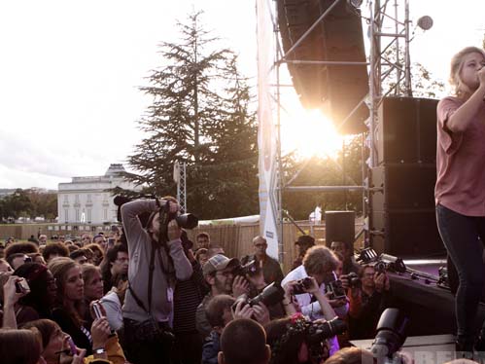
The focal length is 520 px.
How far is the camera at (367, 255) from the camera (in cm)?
585.9
